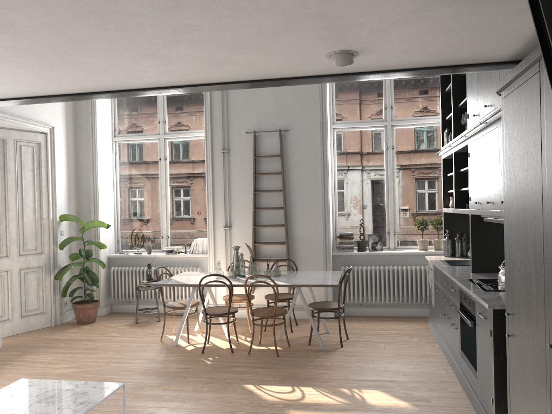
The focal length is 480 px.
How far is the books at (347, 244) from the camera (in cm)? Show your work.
Endpoints: (337, 244), (354, 244)
Real span ≈ 26.2 cm
Span in pixels = 354 − 337 = 17 px
Distance from the camera = focal length × real span ÷ span in pixels = 480 × 26.2 ÷ 17 = 739.8 cm
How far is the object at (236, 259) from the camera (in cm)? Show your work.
Endpoints: (236, 245), (236, 277)
Real span ≈ 41.1 cm
Span in pixels = 277 − 245 = 32 px
Distance from the camera = focal length × real span ÷ span in pixels = 480 × 41.1 ÷ 32 = 616.5 cm
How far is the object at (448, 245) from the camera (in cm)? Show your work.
Endpoints: (447, 229), (447, 257)
Real span ≈ 36.0 cm
Span in pixels = 257 − 229 = 28 px
Distance from the camera = focal length × real span ÷ span in pixels = 480 × 36.0 ÷ 28 = 617.1 cm
